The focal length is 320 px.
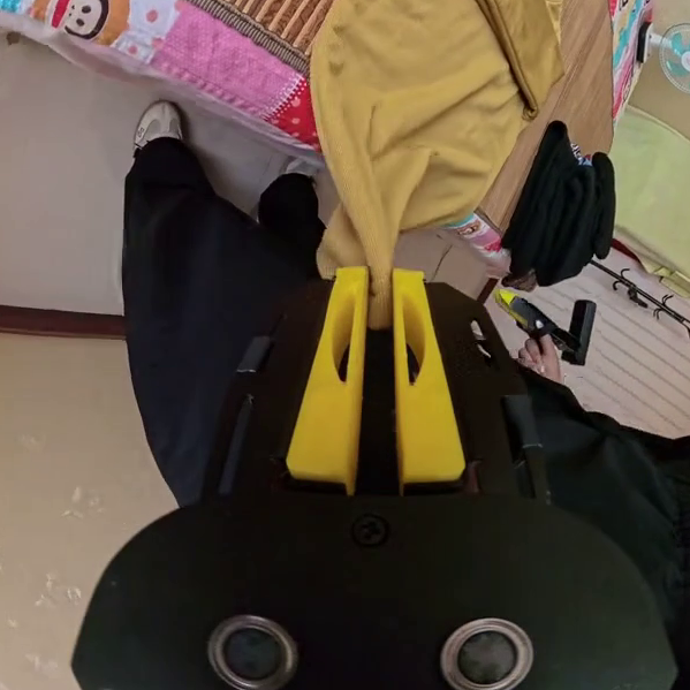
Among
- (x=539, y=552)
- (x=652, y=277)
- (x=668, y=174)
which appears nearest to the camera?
(x=539, y=552)

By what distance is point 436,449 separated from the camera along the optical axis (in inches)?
2.73

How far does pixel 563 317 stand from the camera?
90.80 inches

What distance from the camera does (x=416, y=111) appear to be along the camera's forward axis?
27.4 cm

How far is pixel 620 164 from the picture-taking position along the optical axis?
4.879ft

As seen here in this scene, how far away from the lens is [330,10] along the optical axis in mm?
177

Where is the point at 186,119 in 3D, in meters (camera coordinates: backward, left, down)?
(-0.624, 0.416, -0.527)

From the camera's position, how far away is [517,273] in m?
0.828

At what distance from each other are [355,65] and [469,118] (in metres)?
0.213

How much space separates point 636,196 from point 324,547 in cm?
267.5

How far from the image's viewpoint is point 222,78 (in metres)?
0.195

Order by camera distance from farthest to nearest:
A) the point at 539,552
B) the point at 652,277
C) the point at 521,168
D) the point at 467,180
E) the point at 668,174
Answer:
the point at 652,277
the point at 668,174
the point at 521,168
the point at 467,180
the point at 539,552

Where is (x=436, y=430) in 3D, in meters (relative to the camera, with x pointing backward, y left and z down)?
(-0.072, -0.020, 0.020)

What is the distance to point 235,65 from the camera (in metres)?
0.186

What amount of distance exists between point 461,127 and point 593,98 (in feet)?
2.692

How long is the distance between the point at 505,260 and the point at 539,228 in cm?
16.4

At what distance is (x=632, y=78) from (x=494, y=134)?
1.463 m

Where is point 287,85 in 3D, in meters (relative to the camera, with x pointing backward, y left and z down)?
(-0.219, 0.057, -0.218)

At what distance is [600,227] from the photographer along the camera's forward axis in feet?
2.469

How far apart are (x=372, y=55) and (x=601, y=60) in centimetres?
96.7

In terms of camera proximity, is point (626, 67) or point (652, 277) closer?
point (626, 67)

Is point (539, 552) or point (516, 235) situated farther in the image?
point (516, 235)
